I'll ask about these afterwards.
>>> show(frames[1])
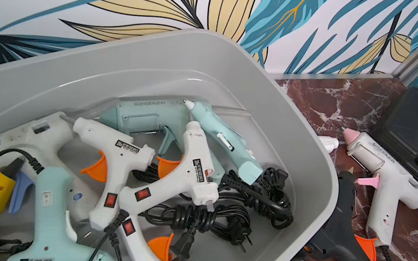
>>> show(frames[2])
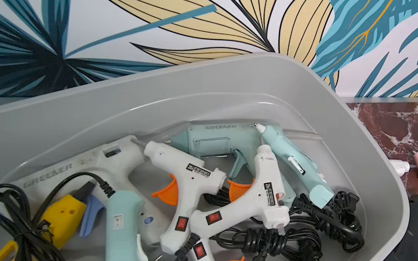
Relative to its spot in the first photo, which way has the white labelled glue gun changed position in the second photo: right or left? right
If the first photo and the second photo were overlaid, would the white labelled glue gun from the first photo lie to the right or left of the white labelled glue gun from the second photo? left
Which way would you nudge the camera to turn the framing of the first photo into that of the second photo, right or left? left
